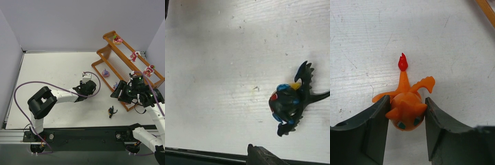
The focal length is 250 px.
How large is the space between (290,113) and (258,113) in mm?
71

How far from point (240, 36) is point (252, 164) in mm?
241

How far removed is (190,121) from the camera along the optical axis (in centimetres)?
41.3

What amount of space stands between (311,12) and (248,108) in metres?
0.150

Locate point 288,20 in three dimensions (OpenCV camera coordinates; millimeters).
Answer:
(48, -74, 319)

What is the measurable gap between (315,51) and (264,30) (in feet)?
0.226

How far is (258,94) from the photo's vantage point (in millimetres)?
355

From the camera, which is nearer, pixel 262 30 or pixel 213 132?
pixel 262 30

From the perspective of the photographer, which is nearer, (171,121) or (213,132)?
(213,132)

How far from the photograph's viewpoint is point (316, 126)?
33.5cm

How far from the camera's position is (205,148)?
0.414 meters

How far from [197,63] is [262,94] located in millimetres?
111

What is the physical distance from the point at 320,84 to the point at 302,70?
37mm

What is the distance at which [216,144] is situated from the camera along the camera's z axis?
40.3 cm

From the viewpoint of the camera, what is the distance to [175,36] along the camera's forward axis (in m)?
0.384

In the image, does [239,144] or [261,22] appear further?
[239,144]

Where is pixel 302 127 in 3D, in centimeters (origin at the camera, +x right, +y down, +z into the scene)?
(7.2, 6.1, 34.2)

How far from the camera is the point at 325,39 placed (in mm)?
308

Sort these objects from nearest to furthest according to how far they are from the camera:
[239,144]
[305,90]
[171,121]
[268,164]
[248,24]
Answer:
[268,164] → [305,90] → [248,24] → [239,144] → [171,121]

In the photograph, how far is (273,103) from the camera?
29.4 centimetres

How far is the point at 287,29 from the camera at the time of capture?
12.66 inches

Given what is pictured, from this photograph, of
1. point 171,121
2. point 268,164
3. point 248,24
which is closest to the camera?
point 268,164

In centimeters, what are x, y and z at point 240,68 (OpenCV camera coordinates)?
(-1.1, -1.9, 35.6)
